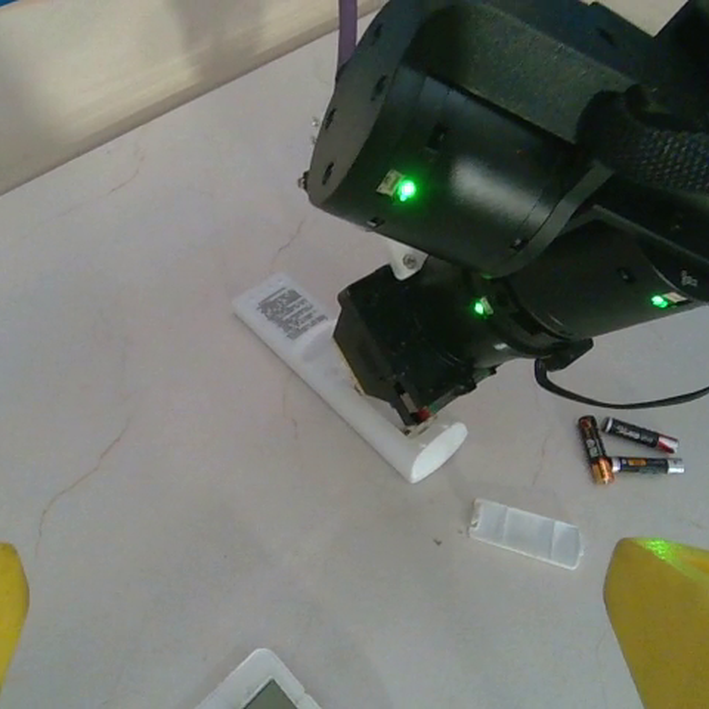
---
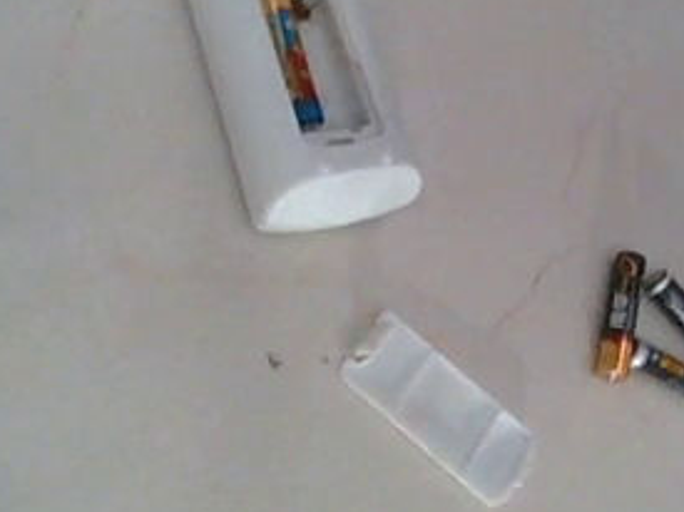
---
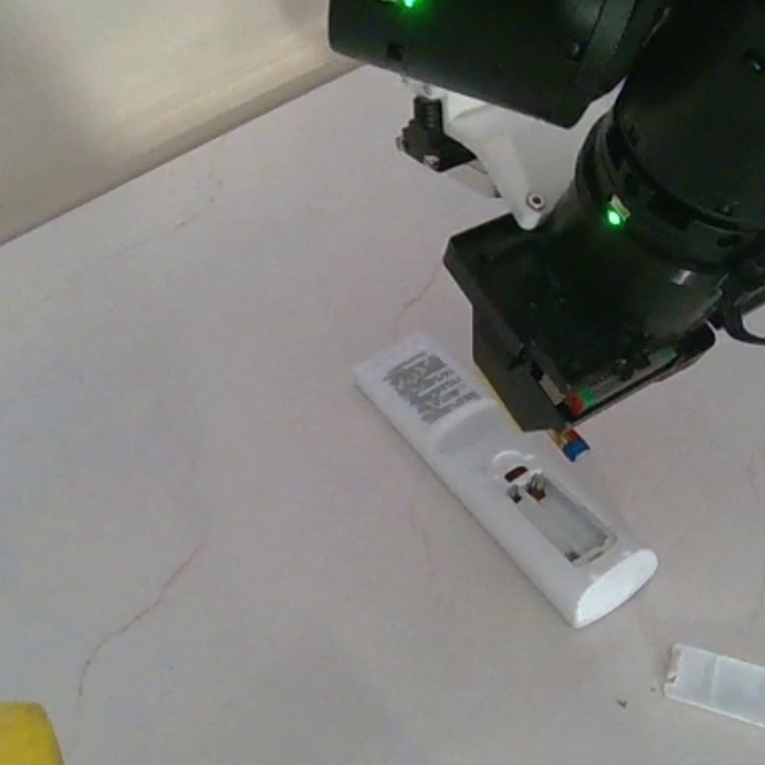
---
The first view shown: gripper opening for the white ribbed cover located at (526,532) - 23 mm
